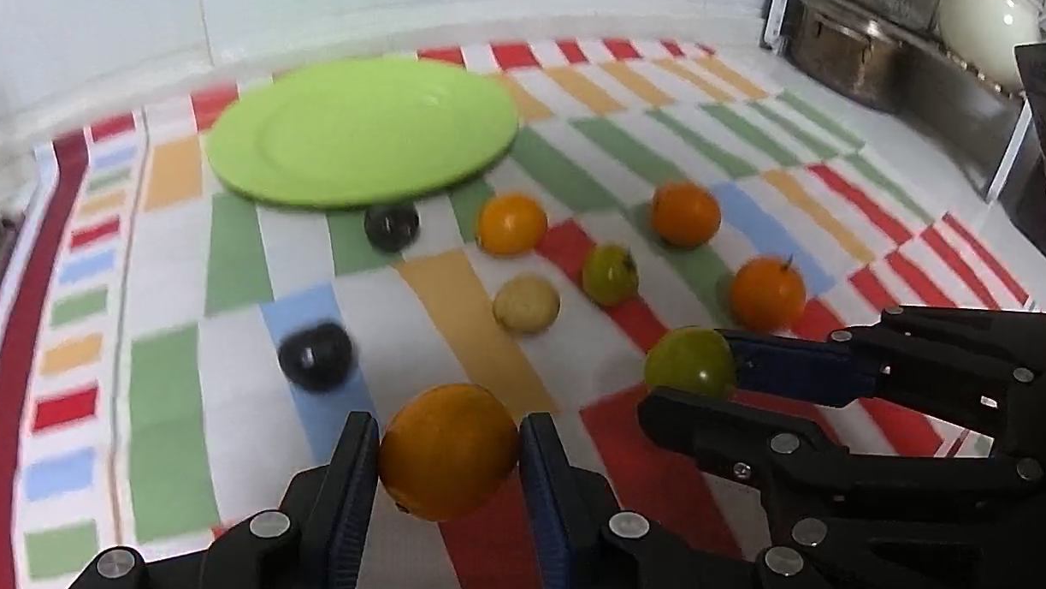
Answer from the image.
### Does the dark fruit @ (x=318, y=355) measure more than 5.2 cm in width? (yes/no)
no

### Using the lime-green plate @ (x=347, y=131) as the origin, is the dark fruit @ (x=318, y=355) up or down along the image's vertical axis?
down

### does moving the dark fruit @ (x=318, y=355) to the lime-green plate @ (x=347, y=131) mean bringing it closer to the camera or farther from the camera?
farther

